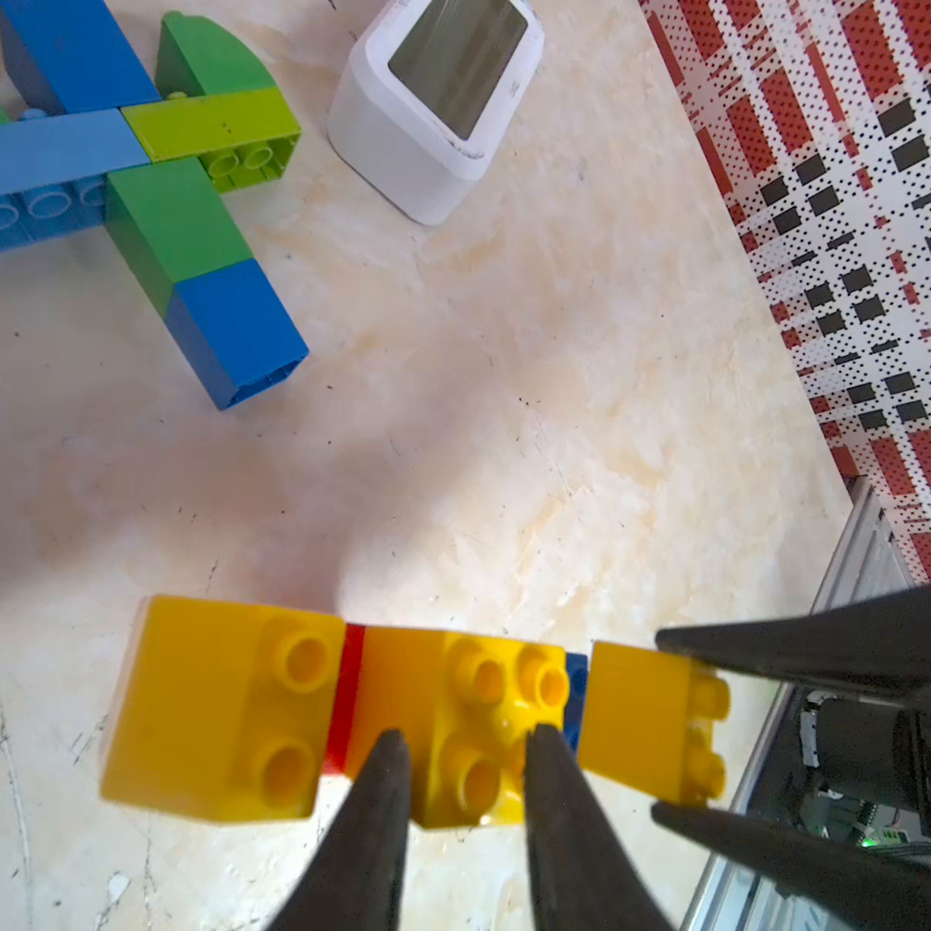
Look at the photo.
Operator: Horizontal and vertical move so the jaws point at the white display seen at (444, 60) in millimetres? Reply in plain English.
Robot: I'd say 10mm to the left and 136mm up.
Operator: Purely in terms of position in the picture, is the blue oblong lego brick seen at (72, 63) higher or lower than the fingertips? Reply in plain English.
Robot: In the picture, the blue oblong lego brick seen at (72, 63) appears higher than the fingertips.
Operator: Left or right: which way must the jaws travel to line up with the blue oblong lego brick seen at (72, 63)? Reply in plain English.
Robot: Looks like left.
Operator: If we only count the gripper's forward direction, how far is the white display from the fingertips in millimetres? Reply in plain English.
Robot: Roughly 246mm.
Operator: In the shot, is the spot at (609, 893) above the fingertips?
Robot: No.
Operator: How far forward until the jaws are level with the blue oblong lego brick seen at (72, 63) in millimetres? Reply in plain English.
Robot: Around 149mm forward.
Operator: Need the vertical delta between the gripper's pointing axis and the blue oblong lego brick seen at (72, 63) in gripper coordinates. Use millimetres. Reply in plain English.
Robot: A correction of 120mm up.
